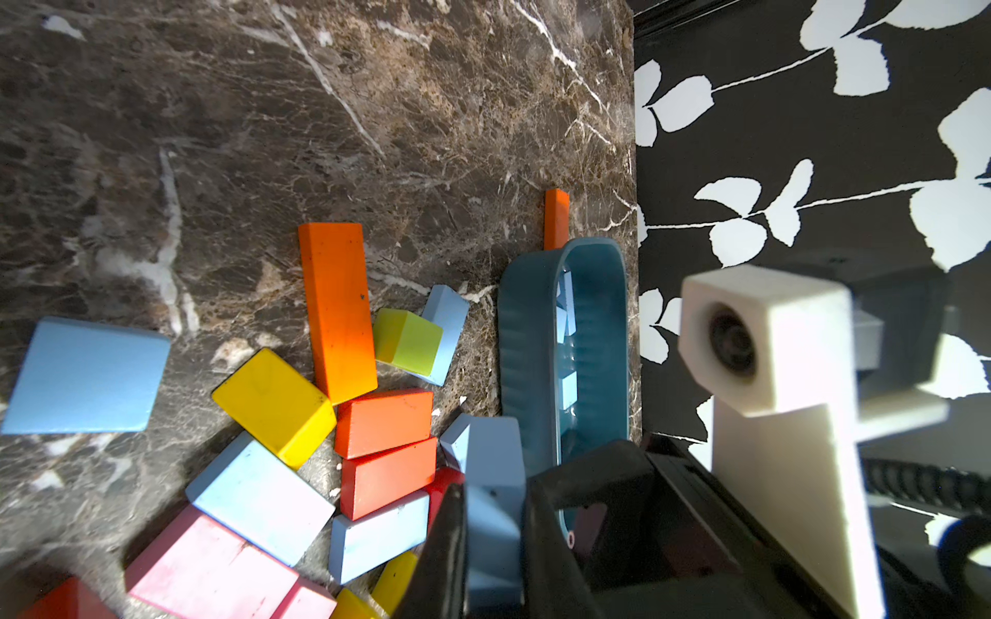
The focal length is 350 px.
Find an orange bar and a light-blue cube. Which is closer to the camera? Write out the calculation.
Orange bar: at (332, 243), depth ~ 17.8 cm
Light-blue cube: at (91, 370), depth ~ 10.7 cm
Comparison: 10.7 < 17.8
Closer to the camera: light-blue cube
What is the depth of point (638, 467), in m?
0.109
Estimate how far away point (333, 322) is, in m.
0.179
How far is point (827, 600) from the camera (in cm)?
7.3
